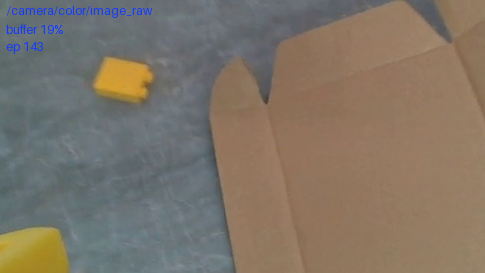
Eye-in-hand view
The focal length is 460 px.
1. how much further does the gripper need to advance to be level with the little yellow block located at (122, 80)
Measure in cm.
28.4 centimeters
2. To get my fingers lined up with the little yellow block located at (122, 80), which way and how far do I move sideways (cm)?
left by 14.6 centimeters
